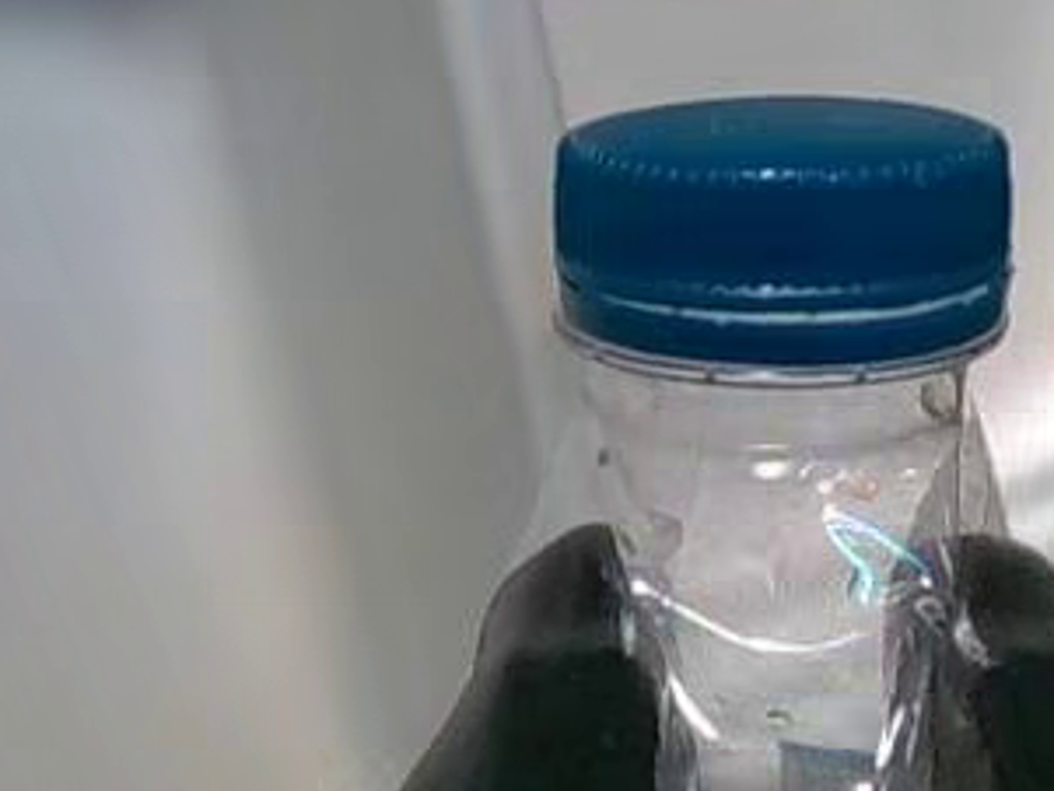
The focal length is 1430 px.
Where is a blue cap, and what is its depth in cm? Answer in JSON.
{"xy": [782, 229], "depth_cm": 7.9}
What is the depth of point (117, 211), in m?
0.16
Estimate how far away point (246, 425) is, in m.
0.17
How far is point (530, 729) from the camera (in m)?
0.07
